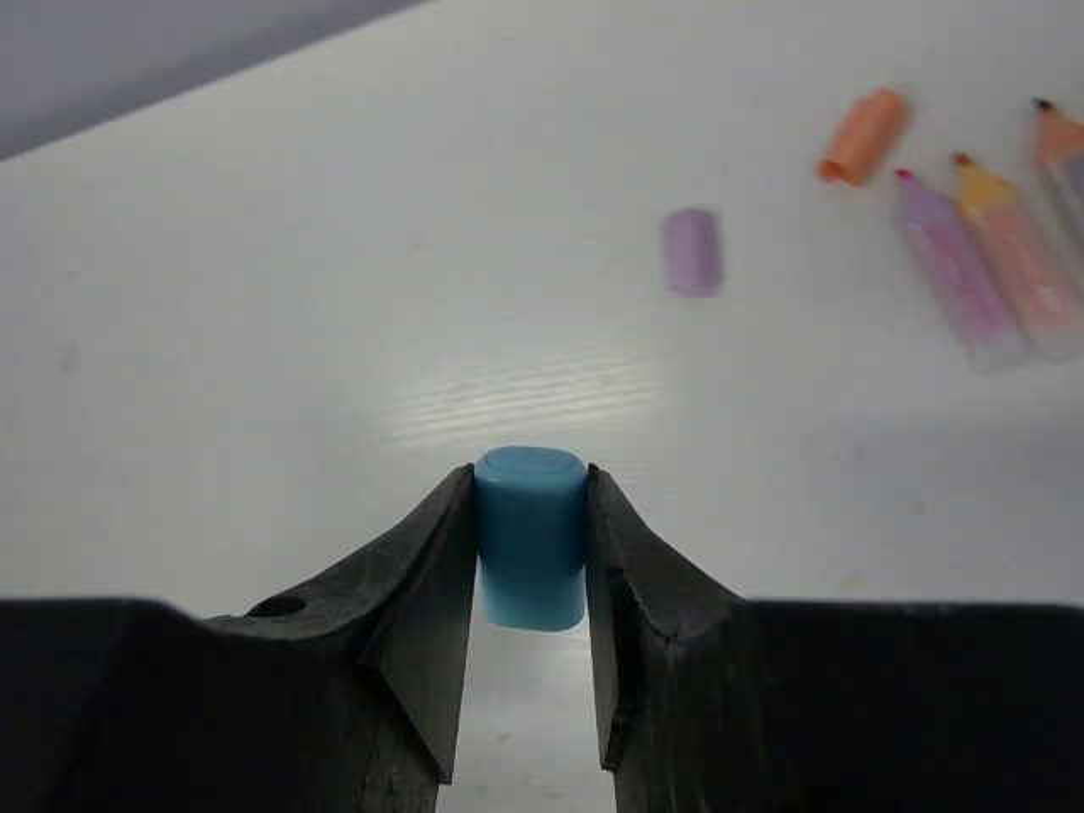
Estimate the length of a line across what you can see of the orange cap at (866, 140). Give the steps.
Physical size ≈ 2.6 cm
Edge pixels: (840, 124), (886, 153)
Apparent size = sqrt((886 - 840)^2 + (153 - 124)^2) = 54 px
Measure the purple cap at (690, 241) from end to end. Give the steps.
Physical size ≈ 4.4 cm
Edge pixels: (688, 208), (694, 296)
Apparent size = sqrt((694 - 688)^2 + (296 - 208)^2) = 88 px
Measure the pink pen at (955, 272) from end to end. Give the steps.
Physical size ≈ 10.4 cm
Edge pixels: (902, 170), (1005, 368)
Apparent size = sqrt((1005 - 902)^2 + (368 - 170)^2) = 223 px
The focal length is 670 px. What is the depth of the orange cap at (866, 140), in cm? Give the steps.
Depth = focal length * physical size / apparent size = 670 * 2.6 / 54 = 32.3 cm
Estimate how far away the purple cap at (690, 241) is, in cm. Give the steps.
Depth = focal length * physical size / apparent size = 670 * 4.4 / 88 = 33.5 cm
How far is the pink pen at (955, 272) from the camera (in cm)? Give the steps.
Depth = focal length * physical size / apparent size = 670 * 10.4 / 223 = 31.2 cm
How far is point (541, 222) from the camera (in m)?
0.379
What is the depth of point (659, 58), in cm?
35.3
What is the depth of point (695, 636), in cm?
4.1
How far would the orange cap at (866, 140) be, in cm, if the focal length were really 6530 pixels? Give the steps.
Depth = focal length * physical size / apparent size = 6530 * 2.6 / 54 = 314.4 cm
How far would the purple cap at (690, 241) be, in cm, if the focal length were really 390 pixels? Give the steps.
Depth = focal length * physical size / apparent size = 390 * 4.4 / 88 = 19.5 cm
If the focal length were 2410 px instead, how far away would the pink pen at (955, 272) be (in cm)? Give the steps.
Depth = focal length * physical size / apparent size = 2410 * 10.4 / 223 = 112.4 cm
